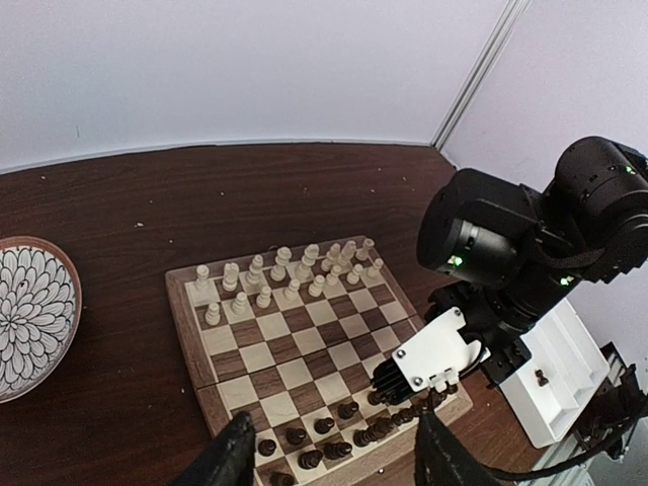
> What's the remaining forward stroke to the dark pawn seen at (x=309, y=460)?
roughly 4.2 inches
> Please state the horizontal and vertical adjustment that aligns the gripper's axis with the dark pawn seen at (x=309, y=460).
left 0.9 inches, then down 7.7 inches
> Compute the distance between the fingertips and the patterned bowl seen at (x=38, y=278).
roughly 16.0 inches
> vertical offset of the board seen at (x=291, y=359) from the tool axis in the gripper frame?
down 6.2 inches
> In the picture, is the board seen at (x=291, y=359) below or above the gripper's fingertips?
above
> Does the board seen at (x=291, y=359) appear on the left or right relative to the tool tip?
left
